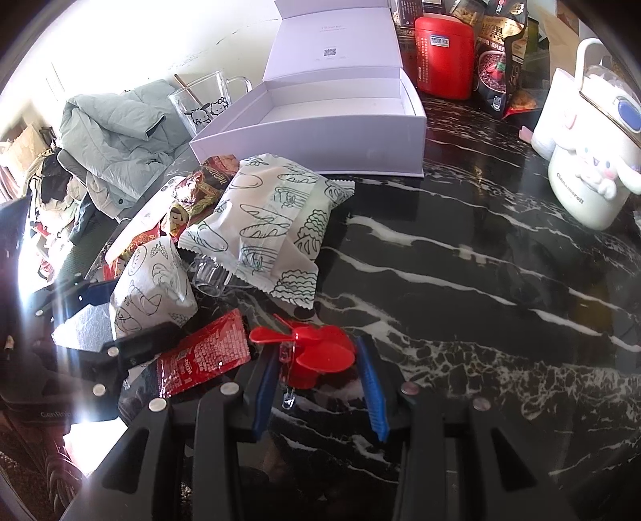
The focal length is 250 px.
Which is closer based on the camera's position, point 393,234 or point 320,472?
point 320,472

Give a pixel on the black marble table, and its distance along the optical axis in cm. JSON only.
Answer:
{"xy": [480, 280], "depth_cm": 13.3}

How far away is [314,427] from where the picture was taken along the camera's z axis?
0.362ft

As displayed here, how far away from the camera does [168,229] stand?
0.608 ft

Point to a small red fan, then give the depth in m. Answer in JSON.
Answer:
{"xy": [316, 353], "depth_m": 0.102}

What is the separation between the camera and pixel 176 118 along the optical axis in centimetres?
63.5

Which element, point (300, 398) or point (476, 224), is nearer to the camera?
point (300, 398)

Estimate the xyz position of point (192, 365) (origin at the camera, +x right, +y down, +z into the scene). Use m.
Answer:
(-0.078, 0.055, 0.132)

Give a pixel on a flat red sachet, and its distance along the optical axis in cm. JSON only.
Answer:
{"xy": [204, 353], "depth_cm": 13.5}

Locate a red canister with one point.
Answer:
(442,55)

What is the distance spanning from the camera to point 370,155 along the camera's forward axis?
0.185 meters

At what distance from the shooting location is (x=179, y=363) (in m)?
0.134

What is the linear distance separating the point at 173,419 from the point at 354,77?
0.423 metres

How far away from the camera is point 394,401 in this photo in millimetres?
72

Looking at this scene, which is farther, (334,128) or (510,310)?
(334,128)

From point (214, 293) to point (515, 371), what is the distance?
0.203 m

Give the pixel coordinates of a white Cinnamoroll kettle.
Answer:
[589,160]

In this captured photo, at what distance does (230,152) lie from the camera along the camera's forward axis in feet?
0.668

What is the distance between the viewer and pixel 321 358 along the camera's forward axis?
10.1 centimetres

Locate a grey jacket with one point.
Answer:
(116, 132)

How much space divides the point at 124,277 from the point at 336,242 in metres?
0.154

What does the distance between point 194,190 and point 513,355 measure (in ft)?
0.767

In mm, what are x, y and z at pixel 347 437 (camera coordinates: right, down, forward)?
(15, 81, 105)
